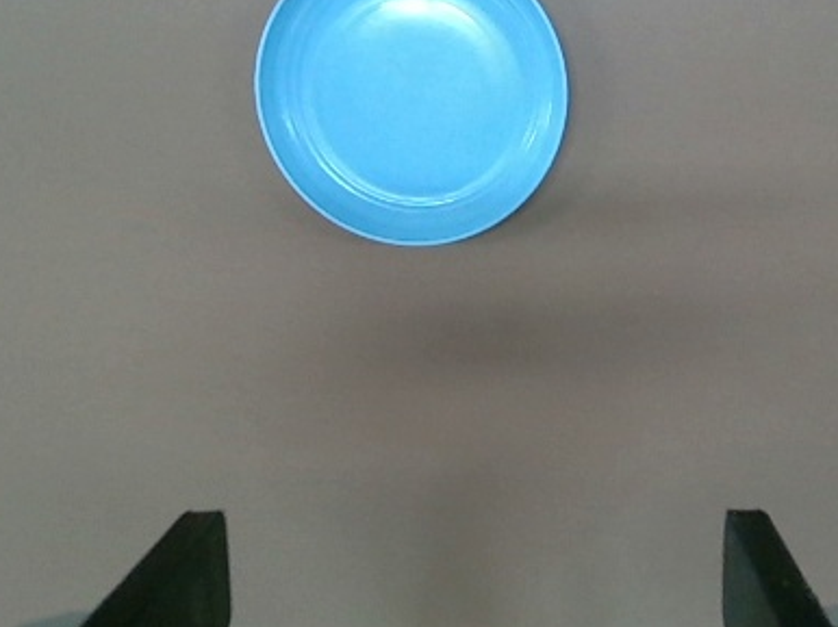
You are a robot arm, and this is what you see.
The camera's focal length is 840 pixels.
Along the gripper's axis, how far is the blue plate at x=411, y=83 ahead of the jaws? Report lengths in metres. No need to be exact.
0.39 m

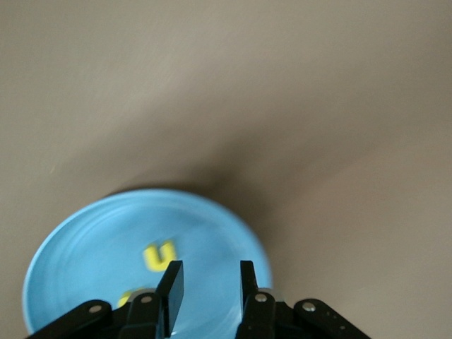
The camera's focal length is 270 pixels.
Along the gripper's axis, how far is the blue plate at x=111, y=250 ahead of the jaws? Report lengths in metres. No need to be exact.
0.06 m

